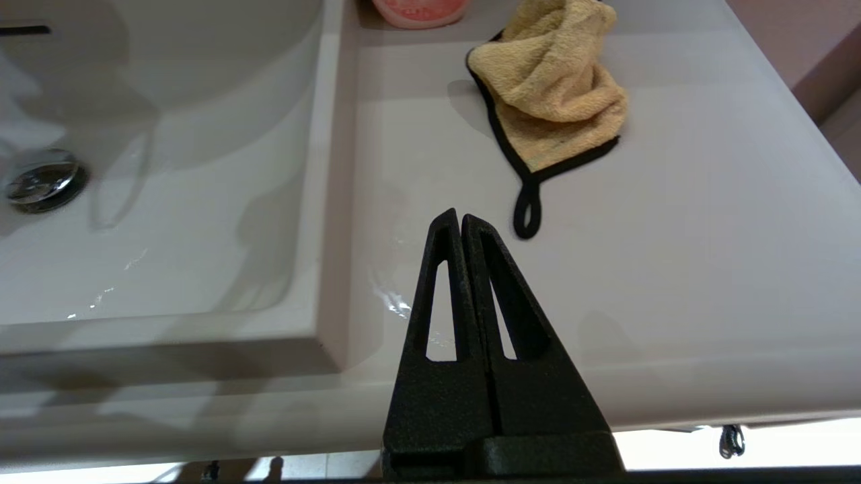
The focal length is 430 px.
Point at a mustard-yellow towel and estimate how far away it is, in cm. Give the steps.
Location: (552, 88)
Edges: (492, 129), (623, 90)
Size in the image = √((623 - 492)² + (129 - 90)²) = 137 px
Real size ≈ 10.2 cm
Distance from the camera = focal length × real size / size in the image = 430 × 10.2 / 137 = 32.0 cm
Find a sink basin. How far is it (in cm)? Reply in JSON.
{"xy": [202, 202], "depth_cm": 35.4}
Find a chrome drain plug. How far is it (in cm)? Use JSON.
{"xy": [44, 178], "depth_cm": 39.1}
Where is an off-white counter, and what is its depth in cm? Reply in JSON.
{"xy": [672, 234], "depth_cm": 29.7}
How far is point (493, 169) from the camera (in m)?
0.33
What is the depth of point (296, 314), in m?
0.22
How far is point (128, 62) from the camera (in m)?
0.41
